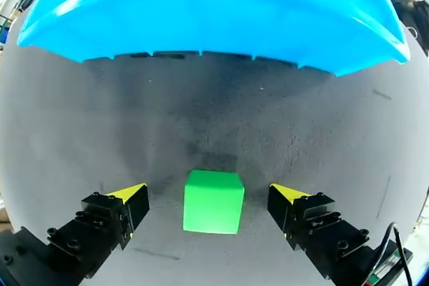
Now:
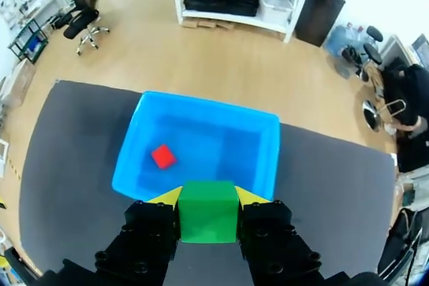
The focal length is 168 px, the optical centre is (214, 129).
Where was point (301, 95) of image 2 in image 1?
hidden
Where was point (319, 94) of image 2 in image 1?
hidden
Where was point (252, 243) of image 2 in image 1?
on the gripper
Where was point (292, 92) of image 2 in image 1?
hidden
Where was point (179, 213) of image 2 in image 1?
on the gripper
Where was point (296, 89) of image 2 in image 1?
hidden
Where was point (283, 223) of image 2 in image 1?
on the gripper
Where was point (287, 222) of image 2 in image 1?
on the gripper
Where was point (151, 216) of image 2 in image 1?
on the gripper
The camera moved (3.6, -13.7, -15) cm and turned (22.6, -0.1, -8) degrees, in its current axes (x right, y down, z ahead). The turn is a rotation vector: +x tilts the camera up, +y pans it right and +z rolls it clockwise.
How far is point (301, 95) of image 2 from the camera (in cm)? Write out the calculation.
Match in image 1: hidden, so can't triangulate
Depth ≈ 119.6 cm
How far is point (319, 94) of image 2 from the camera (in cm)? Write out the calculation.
Match in image 1: hidden, so can't triangulate
Depth ≈ 120.7 cm
